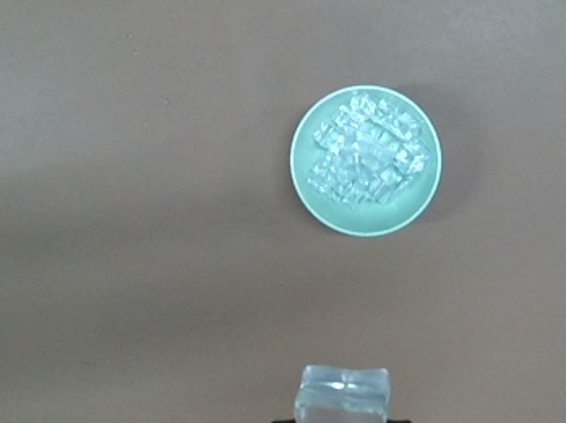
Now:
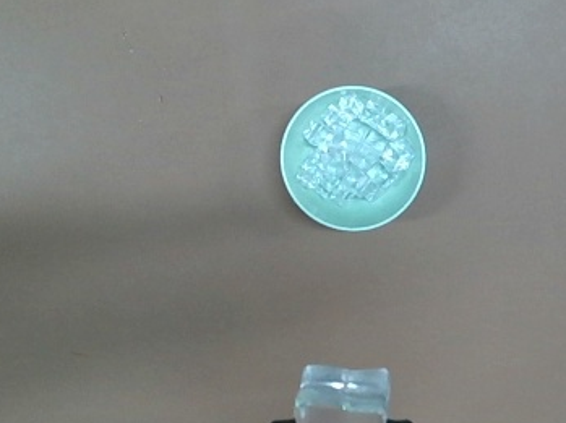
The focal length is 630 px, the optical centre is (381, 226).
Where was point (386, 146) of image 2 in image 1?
[400, 147]
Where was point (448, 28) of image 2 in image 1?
[463, 23]
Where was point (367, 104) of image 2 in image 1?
[379, 104]
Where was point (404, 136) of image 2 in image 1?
[418, 137]
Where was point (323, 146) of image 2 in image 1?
[334, 148]
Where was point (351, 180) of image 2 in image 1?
[363, 183]
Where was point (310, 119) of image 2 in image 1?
[321, 120]
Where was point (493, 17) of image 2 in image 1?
[510, 10]
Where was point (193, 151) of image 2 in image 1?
[201, 155]
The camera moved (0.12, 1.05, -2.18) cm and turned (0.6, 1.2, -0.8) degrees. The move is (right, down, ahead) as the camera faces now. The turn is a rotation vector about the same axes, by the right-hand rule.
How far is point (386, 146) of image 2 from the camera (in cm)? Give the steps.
Same point in image 1: (400, 147)
Lens distortion: small
Without the rotation = (400, 147) rotated by (-0.6, -1.2, 0.8) degrees = (388, 154)
Disparity in y = 154 - 146 = 8 px, too small to triangulate
Depth by eye ≈ 60.1 cm
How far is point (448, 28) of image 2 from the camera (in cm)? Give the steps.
Same point in image 1: (463, 23)
Lens distortion: small
Without the rotation = (463, 23) rotated by (-0.6, -1.2, 0.8) degrees = (452, 32)
Disparity in x = 452 - 448 = 4 px, too small to triangulate
Depth by eye ≈ 60.4 cm
